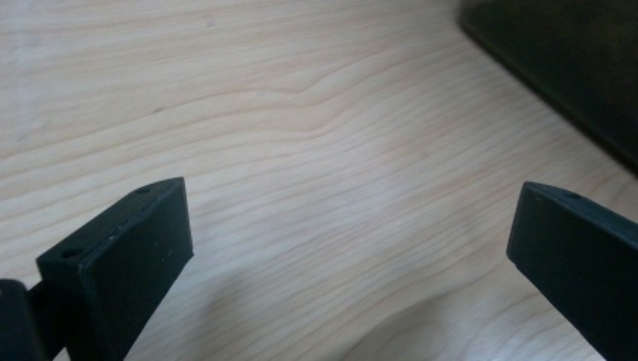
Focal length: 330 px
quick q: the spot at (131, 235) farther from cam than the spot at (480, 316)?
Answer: No
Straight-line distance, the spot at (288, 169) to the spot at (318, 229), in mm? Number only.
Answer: 30
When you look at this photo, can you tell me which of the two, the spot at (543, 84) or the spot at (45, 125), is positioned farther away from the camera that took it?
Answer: spot at (543, 84)
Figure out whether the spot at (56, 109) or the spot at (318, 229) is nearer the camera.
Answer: spot at (318, 229)
